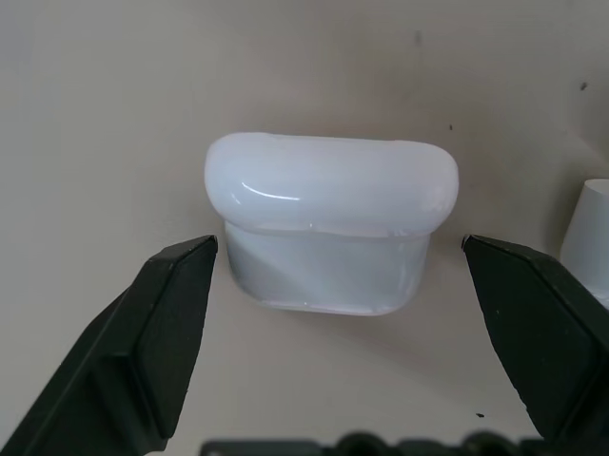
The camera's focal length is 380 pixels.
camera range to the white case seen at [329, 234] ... 0.078 m
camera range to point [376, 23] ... 0.084 m
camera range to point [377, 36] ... 0.085 m
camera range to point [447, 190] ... 0.074 m
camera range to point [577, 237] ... 0.088 m
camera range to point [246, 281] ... 0.093 m
